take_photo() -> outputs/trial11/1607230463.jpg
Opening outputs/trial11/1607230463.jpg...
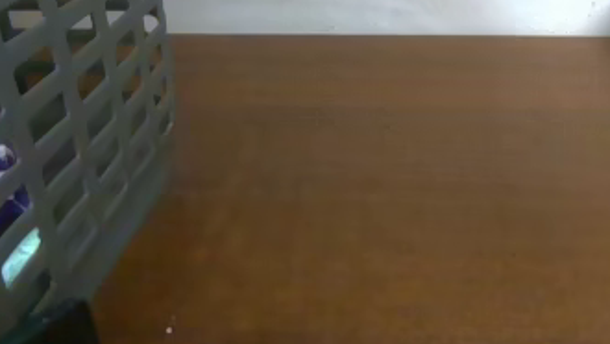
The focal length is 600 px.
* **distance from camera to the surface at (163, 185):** 42.1 centimetres
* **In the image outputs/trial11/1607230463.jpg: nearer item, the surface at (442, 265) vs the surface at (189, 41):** The surface at (442, 265)
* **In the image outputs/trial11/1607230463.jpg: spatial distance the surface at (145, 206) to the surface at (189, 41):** 29.2 centimetres
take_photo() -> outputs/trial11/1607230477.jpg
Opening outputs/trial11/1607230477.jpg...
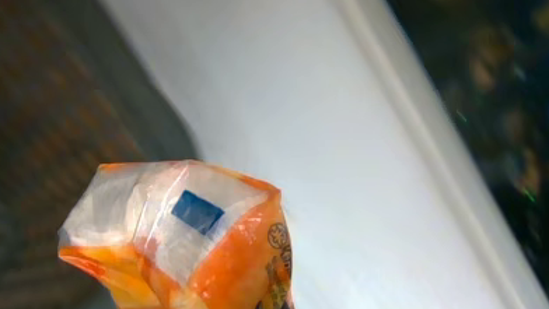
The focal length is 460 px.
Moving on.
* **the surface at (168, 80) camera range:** 58.8 centimetres
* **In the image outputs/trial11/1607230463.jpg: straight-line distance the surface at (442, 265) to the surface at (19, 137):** 21.9 centimetres
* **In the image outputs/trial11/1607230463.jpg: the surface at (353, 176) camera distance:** 41.8 centimetres
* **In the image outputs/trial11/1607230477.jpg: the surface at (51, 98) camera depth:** 36.6 centimetres
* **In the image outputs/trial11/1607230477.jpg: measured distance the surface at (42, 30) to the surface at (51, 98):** 5.7 centimetres
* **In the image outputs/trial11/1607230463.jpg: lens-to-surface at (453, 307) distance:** 31.5 centimetres
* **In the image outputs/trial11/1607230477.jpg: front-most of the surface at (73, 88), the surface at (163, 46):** The surface at (73, 88)
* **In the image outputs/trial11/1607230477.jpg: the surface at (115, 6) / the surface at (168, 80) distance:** 11.4 centimetres
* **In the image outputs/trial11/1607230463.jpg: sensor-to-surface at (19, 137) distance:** 25.3 centimetres
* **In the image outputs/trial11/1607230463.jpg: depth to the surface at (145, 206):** 39.7 centimetres
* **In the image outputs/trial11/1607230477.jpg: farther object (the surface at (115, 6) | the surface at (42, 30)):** The surface at (115, 6)
